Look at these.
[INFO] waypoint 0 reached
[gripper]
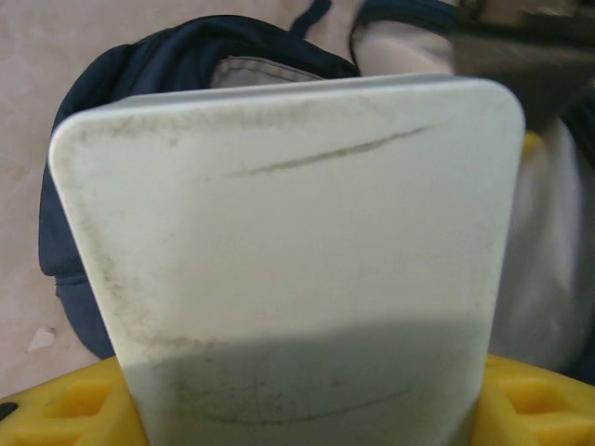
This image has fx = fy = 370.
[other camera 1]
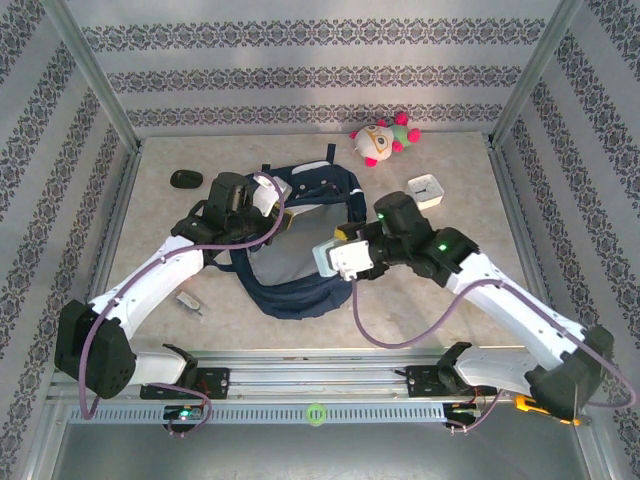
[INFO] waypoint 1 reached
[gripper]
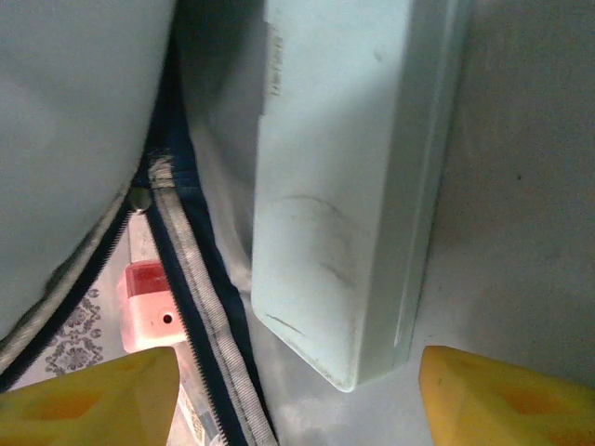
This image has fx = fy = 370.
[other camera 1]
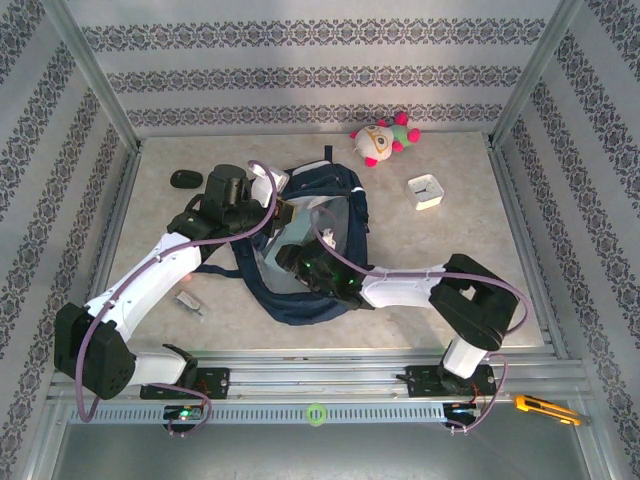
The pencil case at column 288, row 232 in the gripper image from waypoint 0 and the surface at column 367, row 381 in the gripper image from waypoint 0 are 3 cm apart.
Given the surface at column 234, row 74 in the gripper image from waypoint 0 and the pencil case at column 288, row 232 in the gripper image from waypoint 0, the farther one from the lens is the surface at column 234, row 74 in the gripper image from waypoint 0.
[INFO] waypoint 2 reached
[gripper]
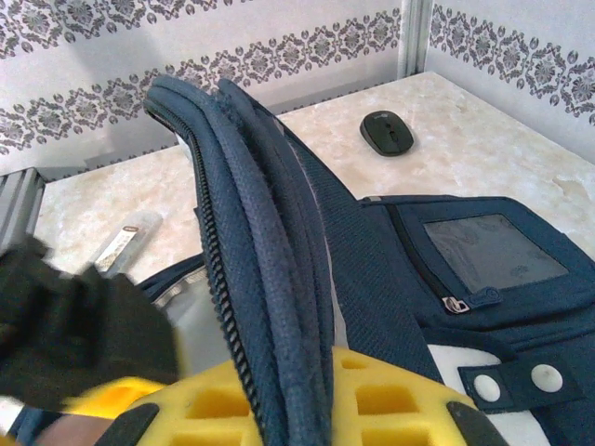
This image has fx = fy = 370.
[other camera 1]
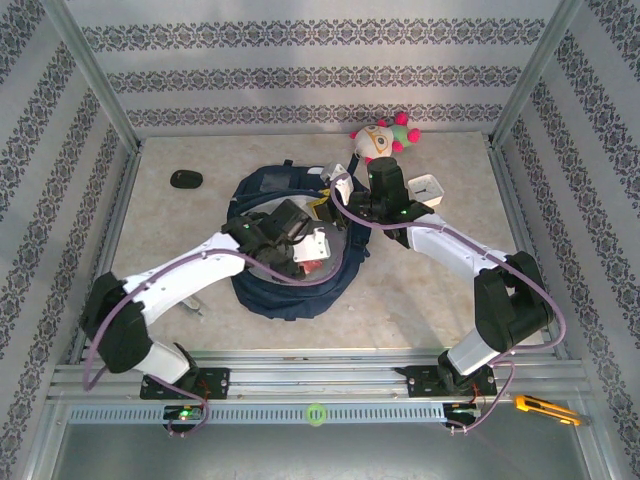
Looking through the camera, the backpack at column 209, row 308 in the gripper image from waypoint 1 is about 16 cm away.
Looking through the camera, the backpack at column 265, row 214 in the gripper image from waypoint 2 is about 6 cm away.
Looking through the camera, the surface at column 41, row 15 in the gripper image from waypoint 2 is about 50 cm away.
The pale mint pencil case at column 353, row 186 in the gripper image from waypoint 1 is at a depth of 9 cm.
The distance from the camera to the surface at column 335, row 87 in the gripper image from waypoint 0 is 5 cm.
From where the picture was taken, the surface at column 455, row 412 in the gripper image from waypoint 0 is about 7 cm away.
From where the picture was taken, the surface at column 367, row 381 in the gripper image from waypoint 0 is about 6 cm away.
